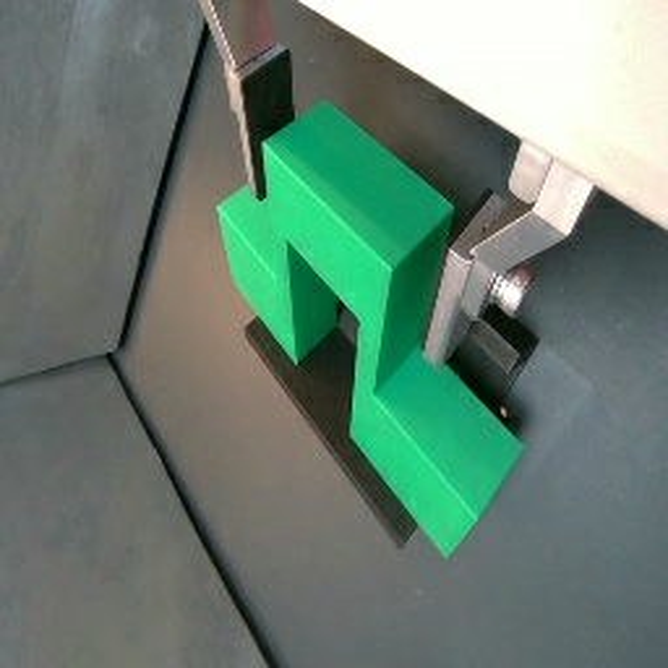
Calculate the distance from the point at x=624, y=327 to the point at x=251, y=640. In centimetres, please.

26.6 cm

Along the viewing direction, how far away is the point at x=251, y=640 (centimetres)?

28.3 cm

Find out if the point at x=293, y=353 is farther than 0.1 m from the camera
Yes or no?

yes

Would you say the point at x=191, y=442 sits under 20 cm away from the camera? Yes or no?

no

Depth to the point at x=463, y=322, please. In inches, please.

4.8 in

